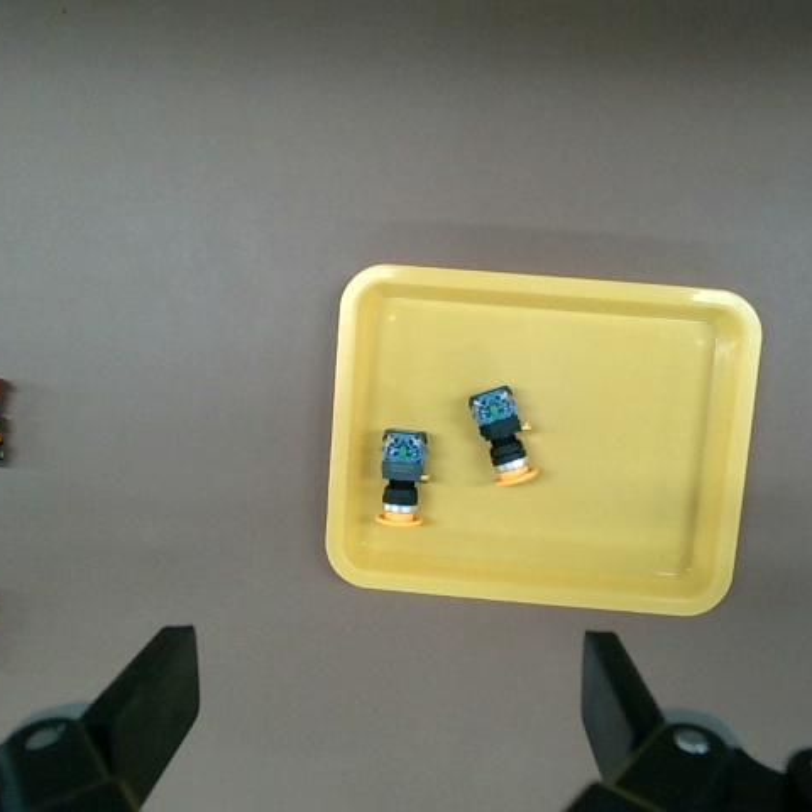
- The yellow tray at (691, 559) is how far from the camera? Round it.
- The yellow tray at (691, 559) lies at roughly 22 inches from the camera.
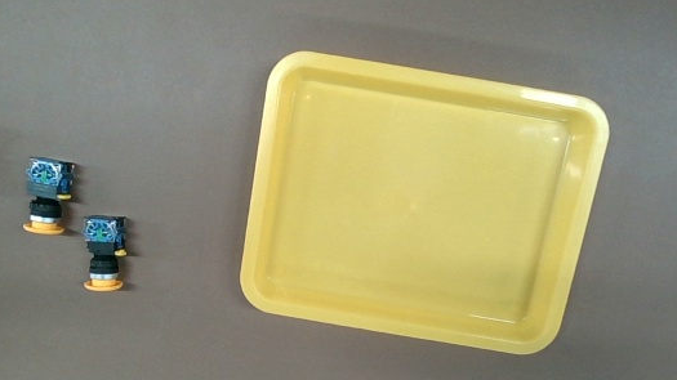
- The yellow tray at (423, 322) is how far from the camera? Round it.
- The yellow tray at (423, 322) lies at roughly 21 inches from the camera.
